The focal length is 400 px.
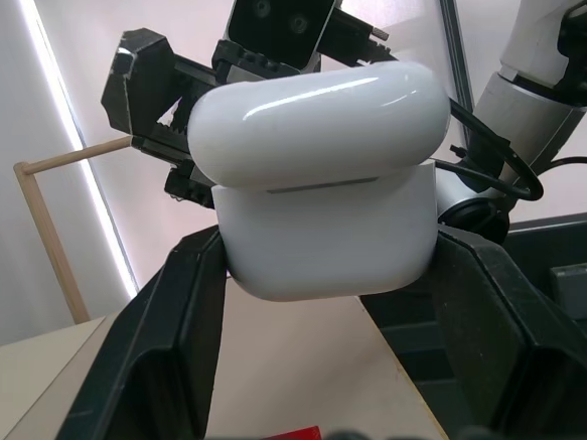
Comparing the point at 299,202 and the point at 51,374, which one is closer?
the point at 299,202

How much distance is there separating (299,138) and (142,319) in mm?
42

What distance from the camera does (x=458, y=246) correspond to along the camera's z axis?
8.2 centimetres

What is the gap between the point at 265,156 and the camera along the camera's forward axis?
0.07m

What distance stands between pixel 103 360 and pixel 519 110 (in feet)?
0.96

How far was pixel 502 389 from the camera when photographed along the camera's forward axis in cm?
6.5

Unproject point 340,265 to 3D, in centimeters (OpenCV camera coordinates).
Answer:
(1.1, 1.0, 9.0)

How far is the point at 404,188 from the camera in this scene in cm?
8.5

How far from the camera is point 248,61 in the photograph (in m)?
0.16

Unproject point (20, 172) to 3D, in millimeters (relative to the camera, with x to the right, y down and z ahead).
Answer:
(-639, -111, 902)

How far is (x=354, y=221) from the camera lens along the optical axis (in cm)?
8.8

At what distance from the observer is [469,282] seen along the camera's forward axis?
76 millimetres

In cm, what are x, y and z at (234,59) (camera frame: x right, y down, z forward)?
(-2.5, -6.6, 16.3)

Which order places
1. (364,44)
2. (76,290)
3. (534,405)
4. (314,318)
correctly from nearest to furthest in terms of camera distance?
(534,405) < (364,44) < (314,318) < (76,290)

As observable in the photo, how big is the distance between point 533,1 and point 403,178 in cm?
23.7

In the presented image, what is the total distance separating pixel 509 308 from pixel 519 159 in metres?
0.24

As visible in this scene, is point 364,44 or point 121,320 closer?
point 121,320

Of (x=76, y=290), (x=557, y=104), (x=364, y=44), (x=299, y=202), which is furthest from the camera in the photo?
(x=76, y=290)

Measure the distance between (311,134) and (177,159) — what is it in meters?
0.11

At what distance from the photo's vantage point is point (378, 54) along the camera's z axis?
0.626ft

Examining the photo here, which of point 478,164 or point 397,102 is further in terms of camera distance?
point 478,164

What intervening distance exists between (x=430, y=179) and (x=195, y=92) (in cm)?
11.8

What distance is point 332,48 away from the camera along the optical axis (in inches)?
7.40
